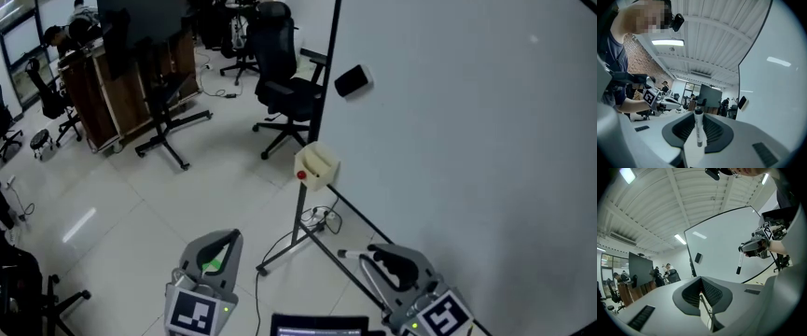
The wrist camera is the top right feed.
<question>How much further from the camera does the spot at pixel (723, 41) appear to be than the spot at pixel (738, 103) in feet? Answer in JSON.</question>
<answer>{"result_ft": 2.9}</answer>
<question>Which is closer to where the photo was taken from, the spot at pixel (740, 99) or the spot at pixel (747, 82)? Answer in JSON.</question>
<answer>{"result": "spot at pixel (747, 82)"}</answer>
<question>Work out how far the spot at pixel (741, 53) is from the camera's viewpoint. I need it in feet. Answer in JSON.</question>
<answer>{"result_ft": 5.0}</answer>
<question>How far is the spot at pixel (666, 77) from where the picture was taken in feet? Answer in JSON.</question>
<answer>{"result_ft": 12.1}</answer>
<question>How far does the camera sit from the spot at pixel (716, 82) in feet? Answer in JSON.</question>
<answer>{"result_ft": 14.2}</answer>
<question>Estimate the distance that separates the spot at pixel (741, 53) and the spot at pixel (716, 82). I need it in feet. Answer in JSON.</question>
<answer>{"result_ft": 9.8}</answer>
